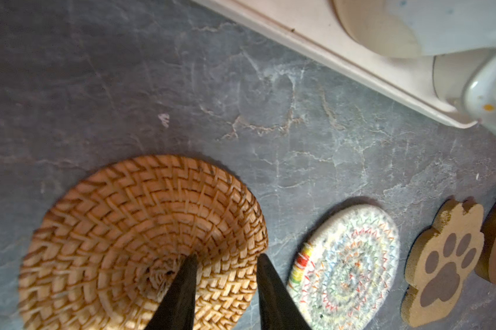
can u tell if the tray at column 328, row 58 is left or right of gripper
Right.
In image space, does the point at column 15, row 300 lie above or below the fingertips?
Below.
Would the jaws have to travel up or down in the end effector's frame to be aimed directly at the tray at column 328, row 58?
Up.
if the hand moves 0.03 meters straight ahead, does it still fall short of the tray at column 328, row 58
Yes.
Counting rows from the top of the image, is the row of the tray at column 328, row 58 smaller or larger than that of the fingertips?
Smaller.
